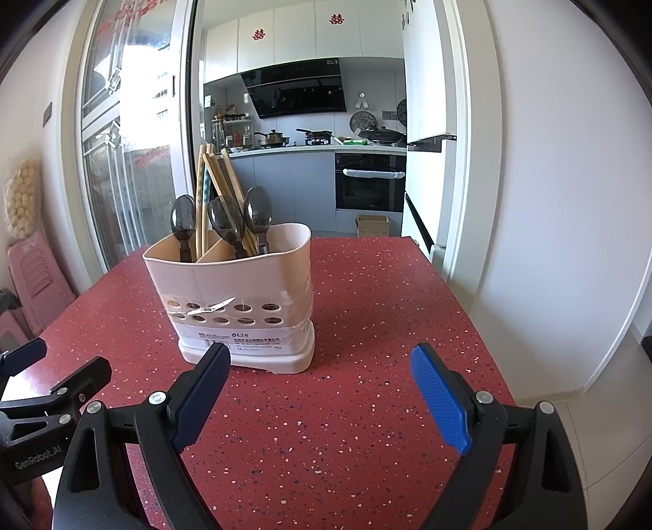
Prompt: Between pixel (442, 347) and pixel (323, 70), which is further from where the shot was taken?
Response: pixel (323, 70)

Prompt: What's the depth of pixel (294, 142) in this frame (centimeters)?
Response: 208.0

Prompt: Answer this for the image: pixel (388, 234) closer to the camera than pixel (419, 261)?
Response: no

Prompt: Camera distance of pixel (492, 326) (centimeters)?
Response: 48.0

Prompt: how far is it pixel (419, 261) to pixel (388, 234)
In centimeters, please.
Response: 140.9

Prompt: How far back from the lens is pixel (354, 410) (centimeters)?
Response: 20.1

